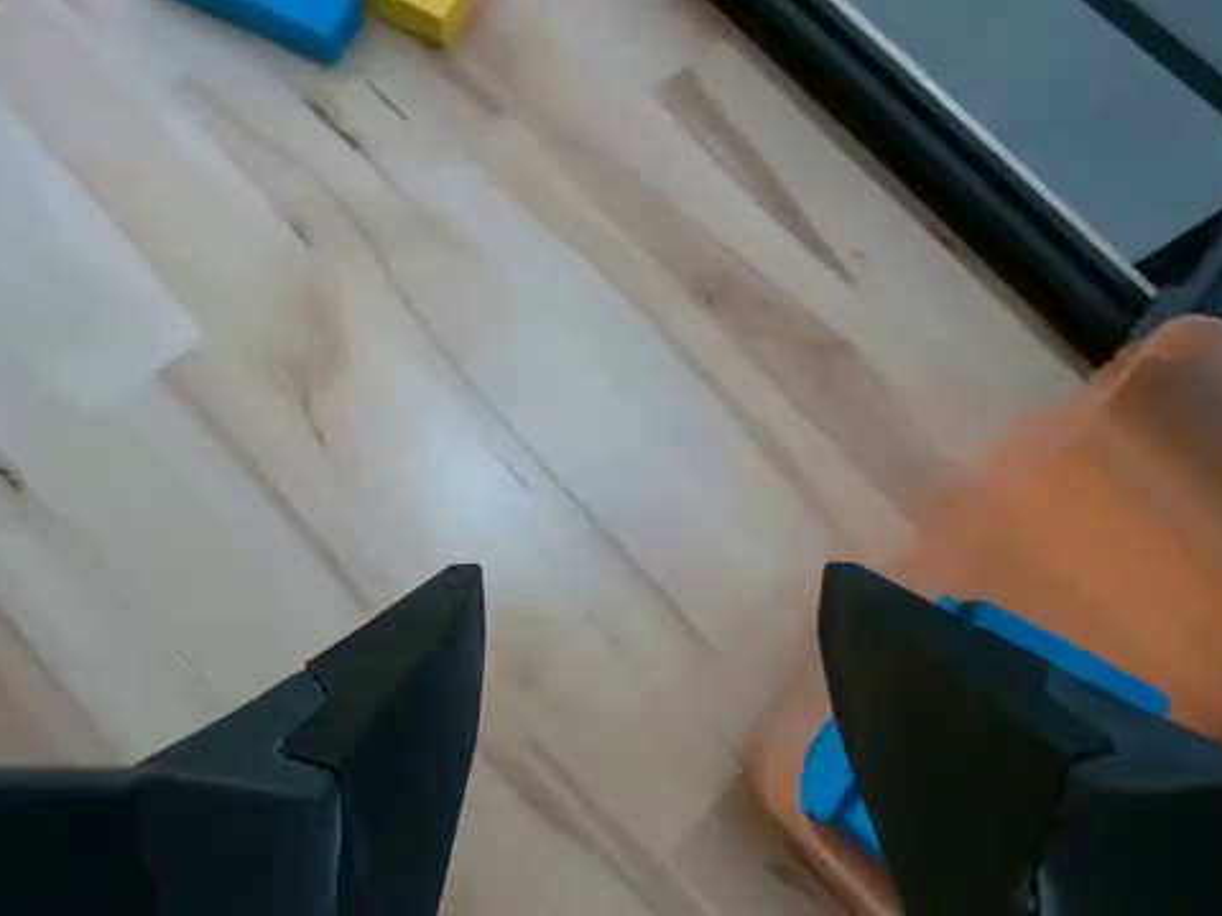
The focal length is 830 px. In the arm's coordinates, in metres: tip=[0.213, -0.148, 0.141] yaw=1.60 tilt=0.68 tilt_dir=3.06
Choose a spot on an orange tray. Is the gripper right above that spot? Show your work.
Orange tray: at (1172, 531)
Spot straight below the gripper: (562, 675)
Offset right in the image ≈ 0.210 m
Offset up in the image ≈ 0.049 m
Image right, in the arm's axes = (cos(yaw), sin(yaw)) = (cos(1.60), sin(1.60)) = (-0.029, 1.000)
Image up, in the arm's axes = (-sin(yaw), cos(yaw)) = (-1.000, -0.029)
Move = offset right * image right + offset up * image up = 0.210 * (-0.029, 1.000) + 0.049 * (-1.000, -0.029) = (-0.055, 0.209) m
Target = tip + move = (0.213, -0.148) + (-0.055, 0.209) = (0.158, 0.061) m
Distance to move = sqrt((-0.055)^2 + 0.209^2) = 0.216 m
Lined up (within 0.02 m)? 0.216 >= 0.02, so no
